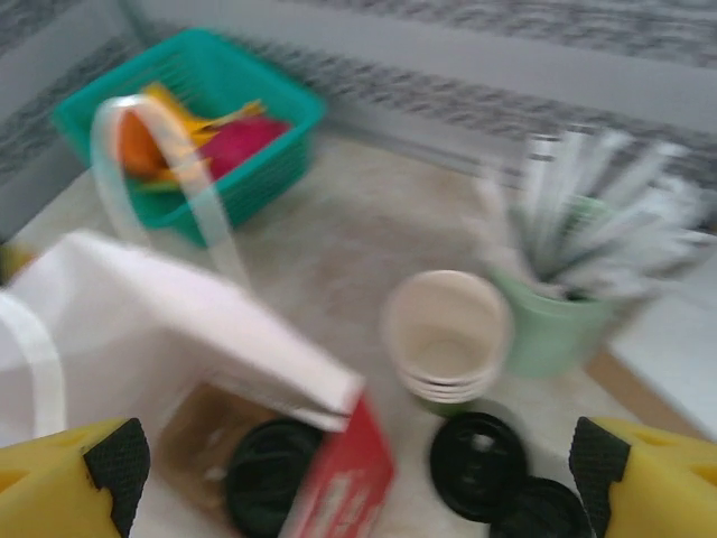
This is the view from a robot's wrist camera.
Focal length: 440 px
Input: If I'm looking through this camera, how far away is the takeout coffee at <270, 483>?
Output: About 12.1 inches from the camera.
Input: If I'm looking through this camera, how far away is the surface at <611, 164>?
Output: About 20.4 inches from the camera.
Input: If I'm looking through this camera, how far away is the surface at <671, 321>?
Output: About 16.0 inches from the camera.
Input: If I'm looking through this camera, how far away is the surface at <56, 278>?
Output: About 10.6 inches from the camera.
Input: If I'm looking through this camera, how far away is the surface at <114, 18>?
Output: About 28.7 inches from the camera.
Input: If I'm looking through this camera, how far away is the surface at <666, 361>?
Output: About 15.2 inches from the camera.
